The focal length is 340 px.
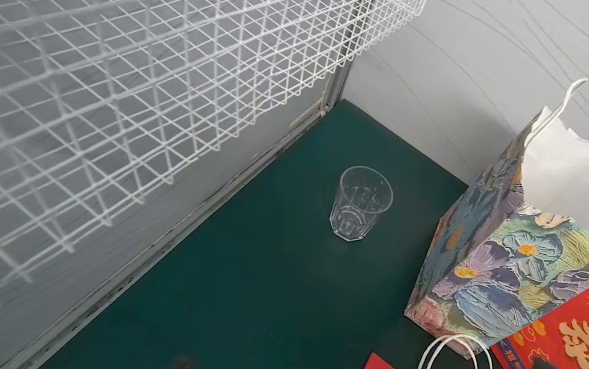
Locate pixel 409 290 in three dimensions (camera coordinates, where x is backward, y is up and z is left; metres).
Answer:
(-0.490, -0.153, -0.179)

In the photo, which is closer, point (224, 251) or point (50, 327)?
point (50, 327)

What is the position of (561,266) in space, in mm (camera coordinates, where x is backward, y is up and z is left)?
(-284, -76, -262)

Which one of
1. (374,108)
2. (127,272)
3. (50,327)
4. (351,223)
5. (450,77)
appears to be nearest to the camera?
(50,327)

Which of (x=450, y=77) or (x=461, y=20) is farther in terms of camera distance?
(x=450, y=77)

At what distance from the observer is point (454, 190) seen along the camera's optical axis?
64.1 centimetres

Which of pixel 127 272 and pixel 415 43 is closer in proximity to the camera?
pixel 127 272

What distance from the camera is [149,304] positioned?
42.9cm

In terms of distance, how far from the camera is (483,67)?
53.8 cm

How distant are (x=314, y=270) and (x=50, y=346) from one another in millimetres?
290

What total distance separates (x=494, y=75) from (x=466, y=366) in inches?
17.48

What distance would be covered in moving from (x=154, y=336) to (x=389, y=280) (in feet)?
1.018

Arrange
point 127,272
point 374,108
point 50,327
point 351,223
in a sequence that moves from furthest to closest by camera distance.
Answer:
point 374,108, point 351,223, point 127,272, point 50,327

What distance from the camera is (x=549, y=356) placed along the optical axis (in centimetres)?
37.1

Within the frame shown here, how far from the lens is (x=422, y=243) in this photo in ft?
1.799

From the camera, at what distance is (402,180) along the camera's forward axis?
630 mm

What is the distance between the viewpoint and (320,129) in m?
0.672

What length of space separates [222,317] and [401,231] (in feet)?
1.007

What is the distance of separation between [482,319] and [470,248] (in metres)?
0.101

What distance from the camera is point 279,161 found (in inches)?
23.67

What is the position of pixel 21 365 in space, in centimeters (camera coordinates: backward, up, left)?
(-38.2, -16.5, 25.6)

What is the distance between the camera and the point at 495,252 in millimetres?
315
